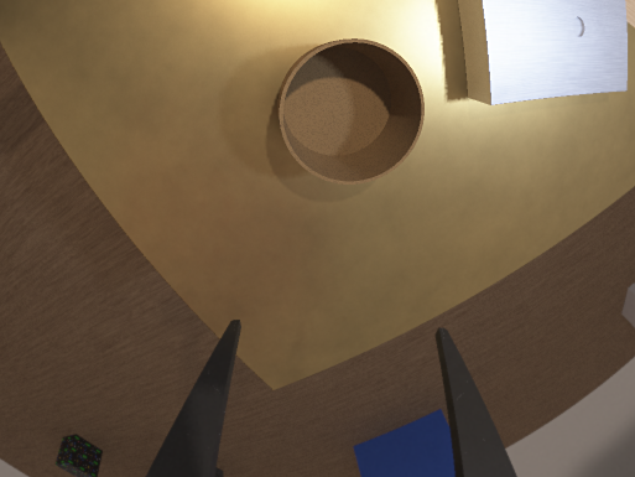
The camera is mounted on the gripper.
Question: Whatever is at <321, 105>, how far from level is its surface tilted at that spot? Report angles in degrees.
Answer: 0

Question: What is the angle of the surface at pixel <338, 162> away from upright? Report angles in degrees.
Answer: 6

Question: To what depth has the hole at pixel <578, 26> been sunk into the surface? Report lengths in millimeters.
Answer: 3

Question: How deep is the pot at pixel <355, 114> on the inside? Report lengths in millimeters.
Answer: 53

